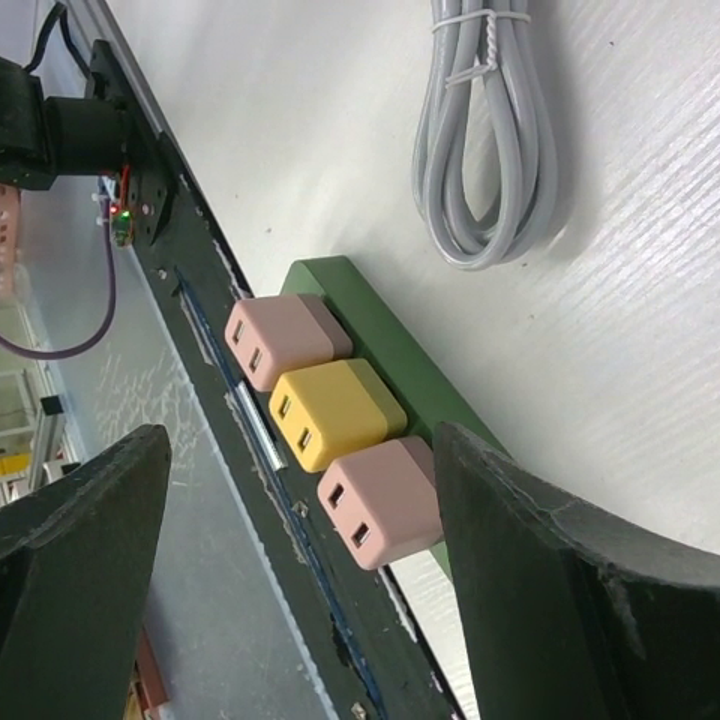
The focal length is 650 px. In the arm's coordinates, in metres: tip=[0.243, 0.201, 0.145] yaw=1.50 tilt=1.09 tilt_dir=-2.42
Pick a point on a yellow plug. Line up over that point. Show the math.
Yellow plug: pixel (336, 408)
Going straight down, the gripper lands at: (617, 359)
Error right in the picture ≈ -0.081 m
Error up in the picture ≈ -0.027 m
Picture right, in the arm's axes = (cos(yaw), sin(yaw)) = (cos(1.50), sin(1.50)) = (0.071, 0.997)
Picture up, in the arm's axes = (-sin(yaw), cos(yaw)) = (-0.997, 0.071)
Move = error right × picture right + error up × picture up = -0.081 × (0.071, 0.997) + (-0.027) × (-0.997, 0.071) = (0.021, -0.083) m
New position = tip + move = (0.243, 0.201) + (0.021, -0.083) = (0.264, 0.118) m
Length of the move = √(0.021² + (-0.083)²) = 0.086 m
Lined up before the move (within 0.02 m)? 0.086 ≥ 0.02, so no
